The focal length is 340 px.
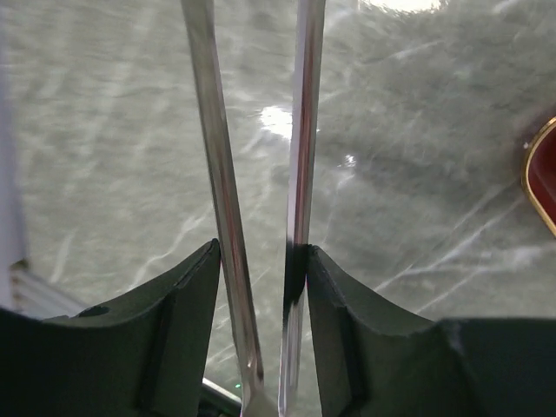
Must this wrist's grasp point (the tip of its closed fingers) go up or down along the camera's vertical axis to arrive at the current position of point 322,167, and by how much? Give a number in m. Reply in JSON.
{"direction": "up", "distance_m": 0.045}

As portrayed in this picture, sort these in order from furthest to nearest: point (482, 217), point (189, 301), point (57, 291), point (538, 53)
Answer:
point (57, 291), point (482, 217), point (538, 53), point (189, 301)

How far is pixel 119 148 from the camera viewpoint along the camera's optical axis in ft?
0.858

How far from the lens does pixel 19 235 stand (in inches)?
14.39

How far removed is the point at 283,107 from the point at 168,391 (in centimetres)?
16.5

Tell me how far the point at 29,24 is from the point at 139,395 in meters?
0.285

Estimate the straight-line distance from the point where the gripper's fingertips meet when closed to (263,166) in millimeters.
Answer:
90

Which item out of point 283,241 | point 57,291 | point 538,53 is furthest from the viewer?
point 57,291

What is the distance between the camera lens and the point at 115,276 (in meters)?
0.336

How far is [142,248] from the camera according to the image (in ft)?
0.996

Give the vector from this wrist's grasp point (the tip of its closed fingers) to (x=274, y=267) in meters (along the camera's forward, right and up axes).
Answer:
(0.111, 0.004, -0.025)

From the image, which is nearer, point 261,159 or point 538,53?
point 538,53

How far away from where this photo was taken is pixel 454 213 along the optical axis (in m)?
0.196

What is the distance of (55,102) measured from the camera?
26.5 centimetres

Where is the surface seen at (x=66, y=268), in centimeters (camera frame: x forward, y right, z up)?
(36.0, -22.5, -6.1)

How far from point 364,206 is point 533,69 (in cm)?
10.7

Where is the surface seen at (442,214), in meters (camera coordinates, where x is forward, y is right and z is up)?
(0.199, 0.097, -0.002)

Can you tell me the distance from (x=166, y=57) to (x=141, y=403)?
0.205 metres

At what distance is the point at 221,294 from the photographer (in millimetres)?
294

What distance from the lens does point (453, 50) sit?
16.3 cm

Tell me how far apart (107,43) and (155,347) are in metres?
0.228

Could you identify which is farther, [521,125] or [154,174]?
[154,174]

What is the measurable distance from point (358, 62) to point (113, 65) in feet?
0.543

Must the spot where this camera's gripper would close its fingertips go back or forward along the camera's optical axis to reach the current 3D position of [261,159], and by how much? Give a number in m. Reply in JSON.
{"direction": "forward", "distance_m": 0.075}

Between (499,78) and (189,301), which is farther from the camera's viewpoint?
(499,78)

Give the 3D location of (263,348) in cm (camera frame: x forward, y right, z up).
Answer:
(30.6, -1.2, -12.5)

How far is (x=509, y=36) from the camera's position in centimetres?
15.4
